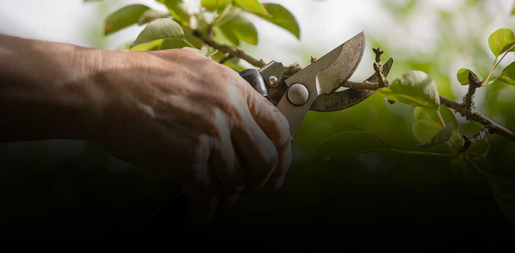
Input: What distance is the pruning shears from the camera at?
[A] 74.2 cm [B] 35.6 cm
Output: [B]
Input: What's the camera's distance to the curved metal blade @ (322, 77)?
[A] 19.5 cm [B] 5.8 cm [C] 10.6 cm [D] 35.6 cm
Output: [D]
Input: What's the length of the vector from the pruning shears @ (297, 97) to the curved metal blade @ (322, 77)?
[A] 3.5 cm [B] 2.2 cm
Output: [B]
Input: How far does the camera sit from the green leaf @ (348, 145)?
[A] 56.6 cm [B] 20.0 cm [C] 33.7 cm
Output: [C]
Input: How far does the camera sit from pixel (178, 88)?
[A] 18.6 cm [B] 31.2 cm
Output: [B]
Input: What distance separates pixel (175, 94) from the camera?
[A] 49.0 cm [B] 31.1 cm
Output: [B]
